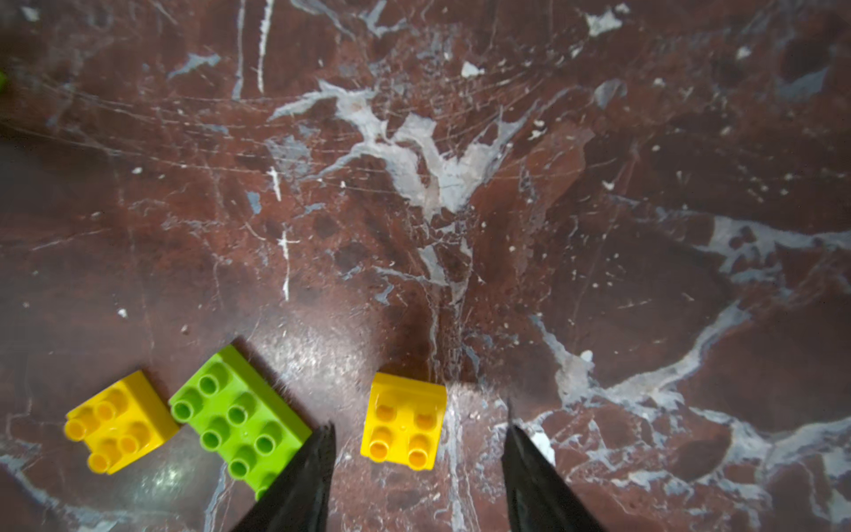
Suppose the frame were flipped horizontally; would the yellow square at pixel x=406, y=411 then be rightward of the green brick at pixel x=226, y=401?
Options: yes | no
no
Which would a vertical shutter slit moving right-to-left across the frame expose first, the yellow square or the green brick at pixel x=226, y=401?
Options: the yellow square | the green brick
the yellow square
